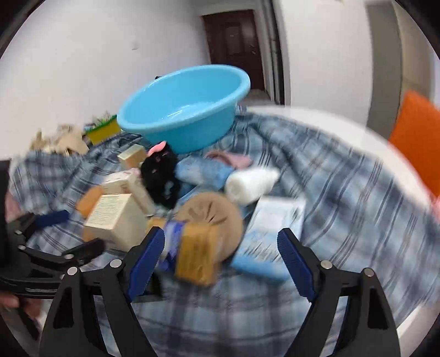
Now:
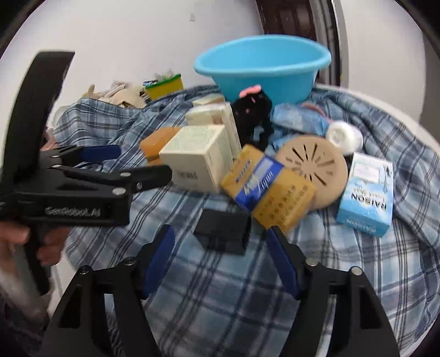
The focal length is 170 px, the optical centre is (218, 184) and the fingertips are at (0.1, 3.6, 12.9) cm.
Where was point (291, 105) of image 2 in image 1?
[195, 157]
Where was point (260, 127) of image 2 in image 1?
[170, 182]
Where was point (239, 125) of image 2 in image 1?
[150, 184]
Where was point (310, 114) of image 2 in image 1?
[210, 168]
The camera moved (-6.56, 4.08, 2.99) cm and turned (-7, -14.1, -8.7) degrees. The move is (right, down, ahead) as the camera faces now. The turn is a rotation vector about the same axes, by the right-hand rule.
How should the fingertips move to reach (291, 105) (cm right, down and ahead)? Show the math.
Match in image 1: (195, 157)
Lens distortion: too large to triangulate
Depth: about 19.0 cm
Right of the camera: about 9.5 cm
Down from the camera: about -10.4 cm
Offset = (right, down, depth) - fingertips = (9.5, -10.4, 19.0) - (0.1, 3.6, 12.9) = (9.4, -14.0, 6.1) cm
Between the fingers? no
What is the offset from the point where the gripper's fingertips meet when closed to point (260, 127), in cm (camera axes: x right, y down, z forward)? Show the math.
Match in image 1: (170, 182)
Lens distortion: too large to triangulate
Depth: about 22.3 cm
Right of the camera: about 5.8 cm
Down from the camera: about -8.0 cm
Offset = (right, down, depth) - fingertips = (5.8, -8.0, 22.3) - (0.1, 3.6, 12.9) = (5.7, -11.6, 9.4) cm
Between the fingers? no
